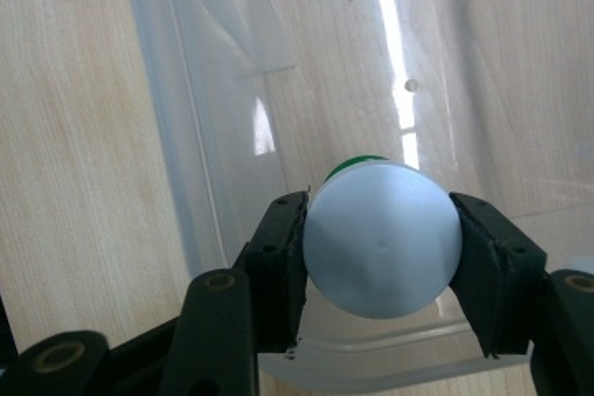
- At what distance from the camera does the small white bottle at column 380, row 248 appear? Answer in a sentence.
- From where the picture was taken, the small white bottle at column 380, row 248 is about 0.089 m away.
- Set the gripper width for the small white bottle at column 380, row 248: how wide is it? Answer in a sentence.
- The width across the small white bottle at column 380, row 248 works out to 0.039 m.
